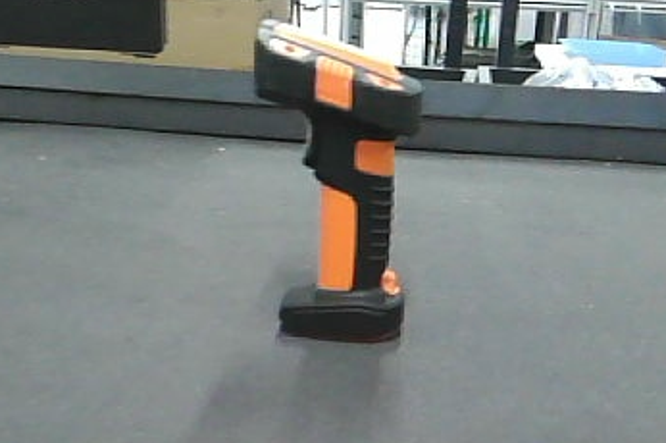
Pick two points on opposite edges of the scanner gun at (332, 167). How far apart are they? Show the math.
Actual span ≈ 17.9 cm
Endpoints: (321, 340), (340, 44)
Apparent span = √((340 − 321)² + (340 − 44)²) = 297 px
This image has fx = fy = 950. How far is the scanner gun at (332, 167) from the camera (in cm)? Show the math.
Depth = focal length × actual span / apparent span = 950 × 17.9 / 297 = 57.3 cm
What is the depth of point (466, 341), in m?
0.594
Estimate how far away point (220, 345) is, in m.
0.572
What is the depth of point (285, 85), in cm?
53.2
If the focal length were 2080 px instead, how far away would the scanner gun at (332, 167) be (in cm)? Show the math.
Depth = focal length × actual span / apparent span = 2080 × 17.9 / 297 = 125.4 cm
